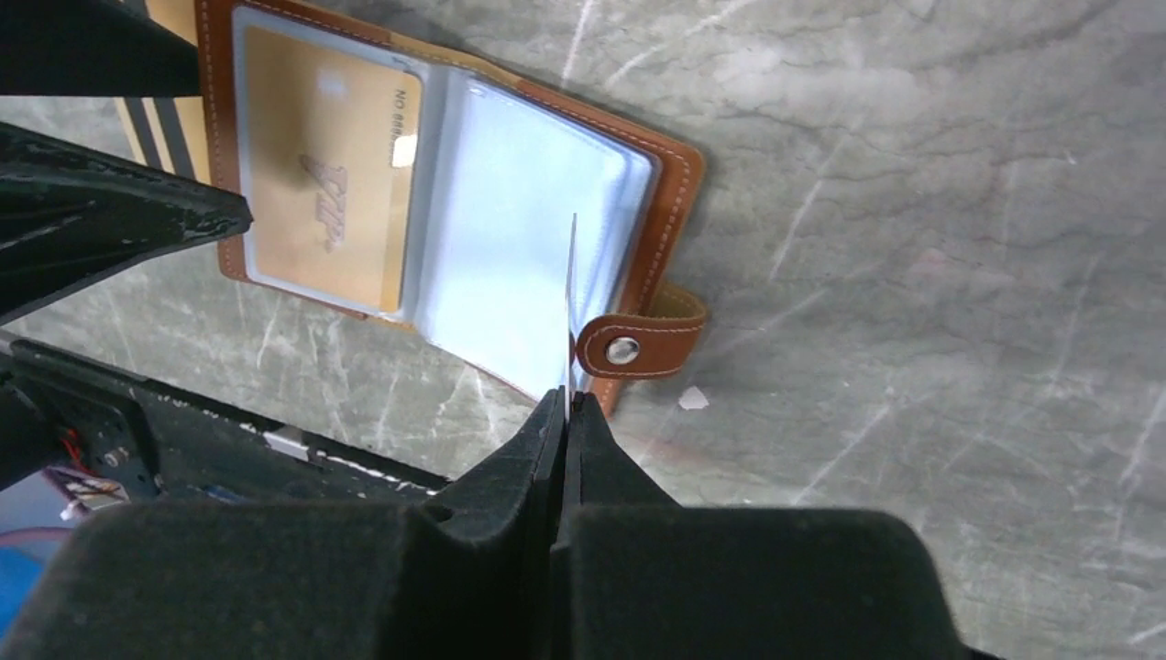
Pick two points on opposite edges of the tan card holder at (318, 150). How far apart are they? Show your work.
Real span ≈ 16.8 cm
Edge pixels: (204, 109), (700, 302)
Apparent span = √((700 − 204)² + (302 − 109)²) = 532 px
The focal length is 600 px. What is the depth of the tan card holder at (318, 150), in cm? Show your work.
Distance = focal length × real span ÷ apparent span = 600 × 16.8 ÷ 532 = 18.9 cm
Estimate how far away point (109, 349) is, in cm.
33.8
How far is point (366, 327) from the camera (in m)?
0.246
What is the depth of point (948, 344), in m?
0.160
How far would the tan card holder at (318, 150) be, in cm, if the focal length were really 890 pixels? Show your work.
Distance = focal length × real span ÷ apparent span = 890 × 16.8 ÷ 532 = 28.1 cm
